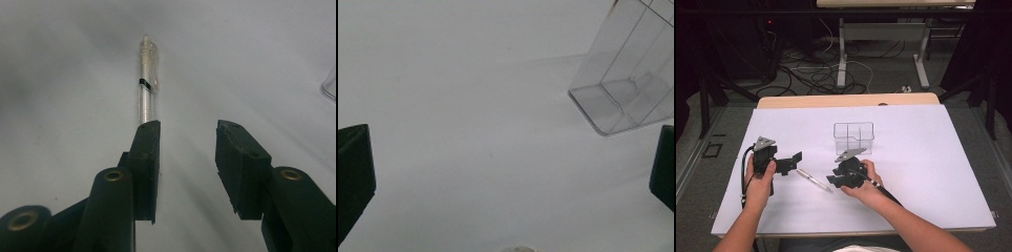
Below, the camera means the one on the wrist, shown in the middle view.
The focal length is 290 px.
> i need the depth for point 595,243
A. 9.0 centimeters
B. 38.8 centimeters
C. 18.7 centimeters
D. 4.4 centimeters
C. 18.7 centimeters
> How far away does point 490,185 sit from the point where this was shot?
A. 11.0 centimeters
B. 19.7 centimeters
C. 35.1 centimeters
B. 19.7 centimeters
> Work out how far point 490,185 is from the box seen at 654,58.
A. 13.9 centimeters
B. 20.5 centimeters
A. 13.9 centimeters
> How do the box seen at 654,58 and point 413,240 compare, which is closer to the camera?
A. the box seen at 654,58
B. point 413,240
B. point 413,240
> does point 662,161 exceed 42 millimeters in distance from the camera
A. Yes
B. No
A. Yes
